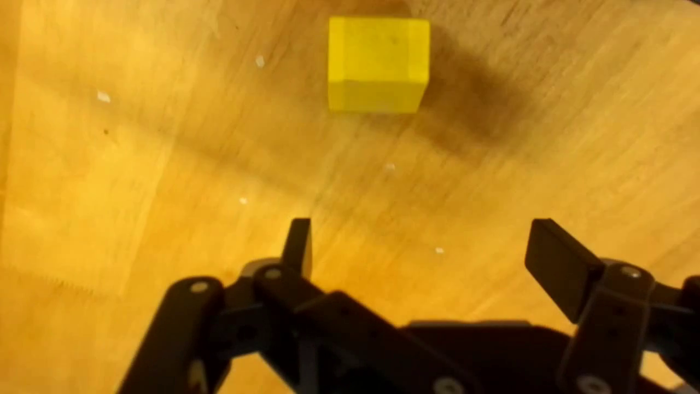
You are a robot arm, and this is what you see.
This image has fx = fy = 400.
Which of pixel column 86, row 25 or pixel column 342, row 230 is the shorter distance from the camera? Pixel column 86, row 25, it seems.
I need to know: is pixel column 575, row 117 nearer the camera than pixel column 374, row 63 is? No
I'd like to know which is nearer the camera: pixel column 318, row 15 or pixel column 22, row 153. Pixel column 318, row 15 is nearer the lens.
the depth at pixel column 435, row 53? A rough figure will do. Around 190 millimeters.
